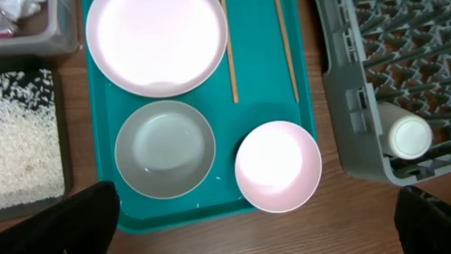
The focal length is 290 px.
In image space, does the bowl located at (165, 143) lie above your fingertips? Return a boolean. true
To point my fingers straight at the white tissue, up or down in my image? up
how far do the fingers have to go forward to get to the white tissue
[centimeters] 29.3 centimeters
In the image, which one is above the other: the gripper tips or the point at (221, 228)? the gripper tips
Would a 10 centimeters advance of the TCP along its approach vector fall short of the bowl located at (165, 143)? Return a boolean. true
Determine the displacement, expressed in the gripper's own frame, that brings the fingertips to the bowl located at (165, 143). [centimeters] left 12.6 centimeters; down 16.0 centimeters; forward 25.0 centimeters
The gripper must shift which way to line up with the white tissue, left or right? left
